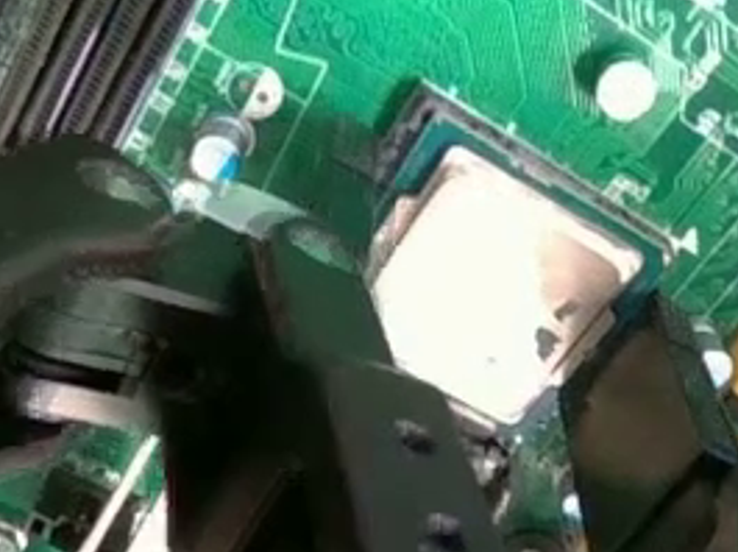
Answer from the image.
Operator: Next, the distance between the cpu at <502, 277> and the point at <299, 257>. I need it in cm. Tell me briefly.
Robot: roughly 4.4 cm
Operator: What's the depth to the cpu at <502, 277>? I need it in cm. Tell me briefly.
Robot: Maybe 15.0 cm.
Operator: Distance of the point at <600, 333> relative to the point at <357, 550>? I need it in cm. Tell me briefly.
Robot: approx 8.5 cm
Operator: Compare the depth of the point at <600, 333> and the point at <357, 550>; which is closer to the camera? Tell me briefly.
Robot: Closer: the point at <357, 550>
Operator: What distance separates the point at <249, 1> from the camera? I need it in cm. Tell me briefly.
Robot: Around 14.1 cm.
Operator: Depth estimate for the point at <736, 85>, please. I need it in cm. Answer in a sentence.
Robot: The camera is 14.3 cm from the point at <736, 85>.
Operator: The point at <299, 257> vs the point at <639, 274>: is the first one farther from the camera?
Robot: No
